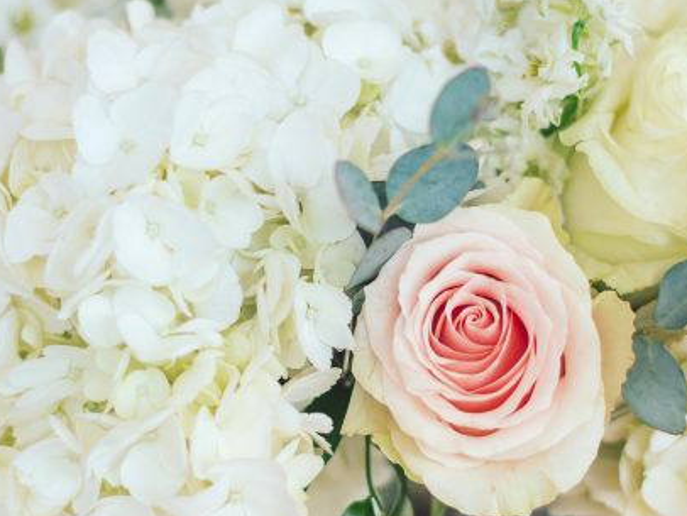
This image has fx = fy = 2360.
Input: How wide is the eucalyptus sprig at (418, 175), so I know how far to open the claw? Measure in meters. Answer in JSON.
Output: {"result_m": 0.029}
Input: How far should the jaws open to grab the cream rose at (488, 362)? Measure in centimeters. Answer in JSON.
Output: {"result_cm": 6.1}
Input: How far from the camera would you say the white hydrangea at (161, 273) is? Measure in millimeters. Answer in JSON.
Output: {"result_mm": 530}
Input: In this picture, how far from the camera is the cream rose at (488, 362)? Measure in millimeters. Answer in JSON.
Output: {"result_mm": 528}
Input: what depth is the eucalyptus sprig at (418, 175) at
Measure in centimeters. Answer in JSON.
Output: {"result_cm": 53.9}
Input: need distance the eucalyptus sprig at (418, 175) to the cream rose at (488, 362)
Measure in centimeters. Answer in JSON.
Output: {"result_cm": 4.6}
